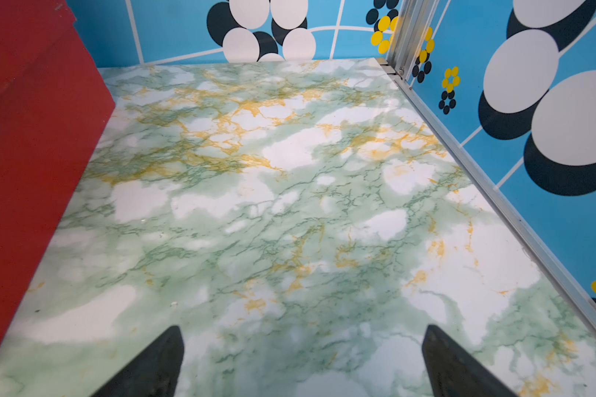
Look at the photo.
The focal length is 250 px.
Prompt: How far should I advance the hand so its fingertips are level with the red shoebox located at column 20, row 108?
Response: 10.3 cm from the fingertips.

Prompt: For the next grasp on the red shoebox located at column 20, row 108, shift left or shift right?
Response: Should be left.

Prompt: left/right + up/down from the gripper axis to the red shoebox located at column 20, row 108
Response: You'd move 17.9 cm left and 6.5 cm up.

